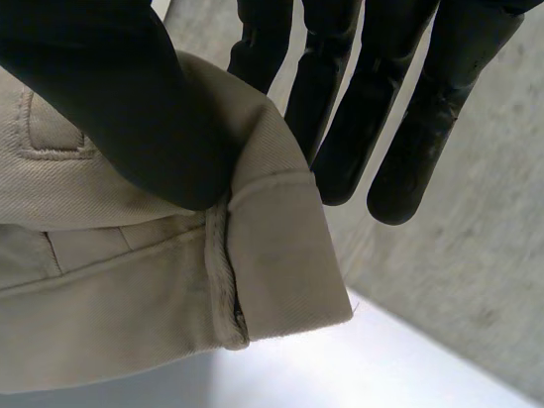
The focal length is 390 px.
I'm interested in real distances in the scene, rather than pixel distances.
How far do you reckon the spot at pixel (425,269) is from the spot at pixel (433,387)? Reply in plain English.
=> A straight line from the spot at pixel (425,269) to the spot at pixel (433,387) would be 7.6 inches long.
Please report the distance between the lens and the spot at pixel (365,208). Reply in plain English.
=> From where the picture was taken, the spot at pixel (365,208) is about 25.0 inches away.
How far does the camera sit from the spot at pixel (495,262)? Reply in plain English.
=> Relative to the camera, the spot at pixel (495,262) sits at a depth of 21.6 inches.
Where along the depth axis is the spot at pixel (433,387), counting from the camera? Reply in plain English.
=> The spot at pixel (433,387) sits 17.3 inches from the camera.
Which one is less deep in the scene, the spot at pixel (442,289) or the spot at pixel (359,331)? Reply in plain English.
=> When the spot at pixel (442,289) and the spot at pixel (359,331) are compared by distance to the camera, the closer is the spot at pixel (359,331).
